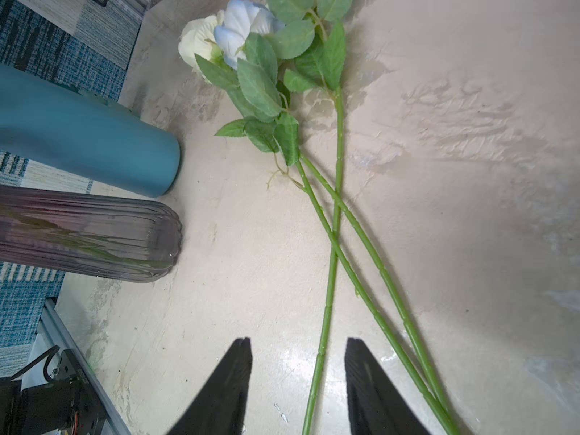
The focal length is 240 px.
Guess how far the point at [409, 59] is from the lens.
20.5 cm

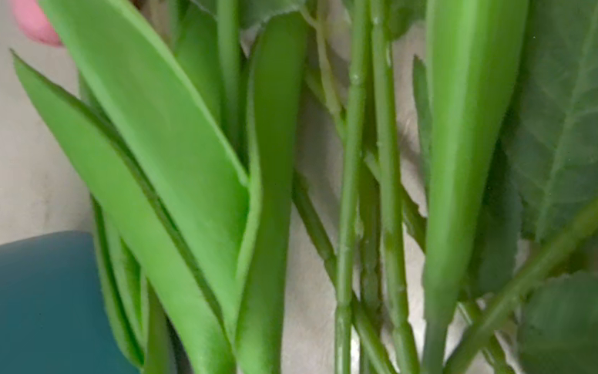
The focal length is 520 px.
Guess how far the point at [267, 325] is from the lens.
13.9 cm

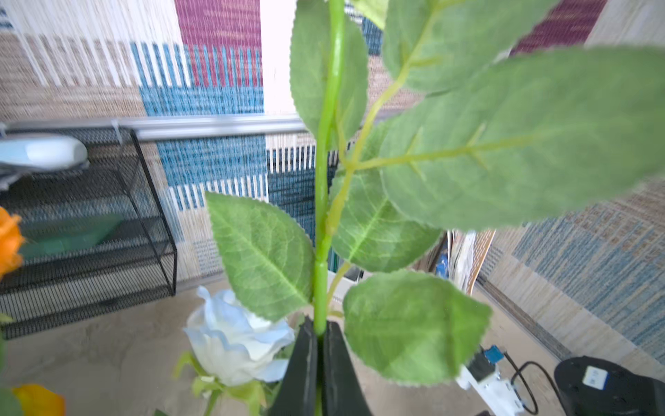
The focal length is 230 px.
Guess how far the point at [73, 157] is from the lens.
31.4 cm

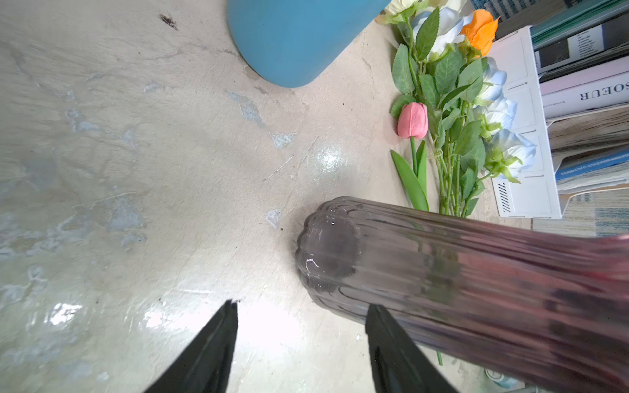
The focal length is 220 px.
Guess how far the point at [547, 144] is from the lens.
38.5 cm

